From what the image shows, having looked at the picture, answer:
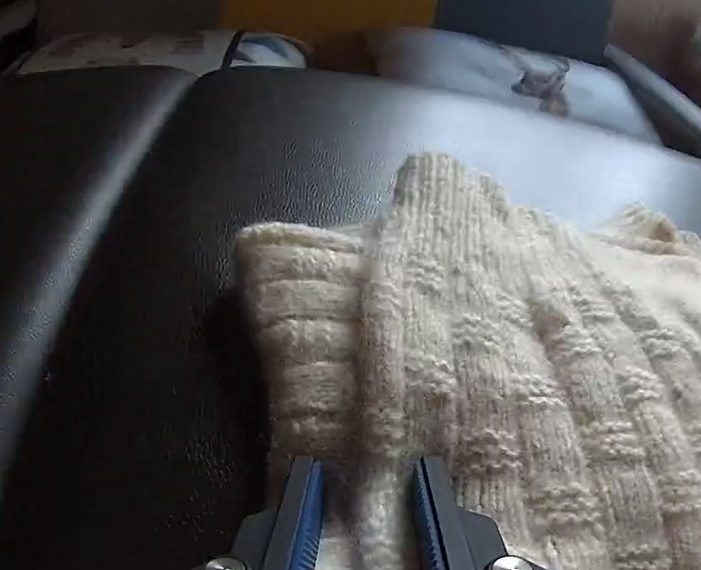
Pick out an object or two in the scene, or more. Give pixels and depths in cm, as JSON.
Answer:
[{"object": "cream sweater", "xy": [628, 404], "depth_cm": 14.0}]

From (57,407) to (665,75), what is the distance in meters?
1.589

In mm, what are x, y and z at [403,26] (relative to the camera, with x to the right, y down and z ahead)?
(92, -471, 860)

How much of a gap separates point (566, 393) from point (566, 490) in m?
0.032

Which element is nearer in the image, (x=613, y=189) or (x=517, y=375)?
(x=517, y=375)

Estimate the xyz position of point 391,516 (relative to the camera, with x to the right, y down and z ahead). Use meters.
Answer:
(0.010, 0.054, 0.114)

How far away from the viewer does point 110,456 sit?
15.6 cm

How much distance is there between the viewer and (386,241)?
18.7 cm

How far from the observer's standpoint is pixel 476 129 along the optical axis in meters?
0.393

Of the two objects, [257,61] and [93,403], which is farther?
[257,61]

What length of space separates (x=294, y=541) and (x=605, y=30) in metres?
1.127

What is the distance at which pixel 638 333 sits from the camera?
0.539ft

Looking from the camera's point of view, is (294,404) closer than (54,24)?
Yes

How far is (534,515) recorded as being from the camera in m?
0.117

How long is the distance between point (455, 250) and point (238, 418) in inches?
3.87

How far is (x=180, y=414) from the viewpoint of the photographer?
0.173 metres

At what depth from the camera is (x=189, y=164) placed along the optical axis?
29.5 centimetres

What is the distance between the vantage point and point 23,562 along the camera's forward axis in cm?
12.1
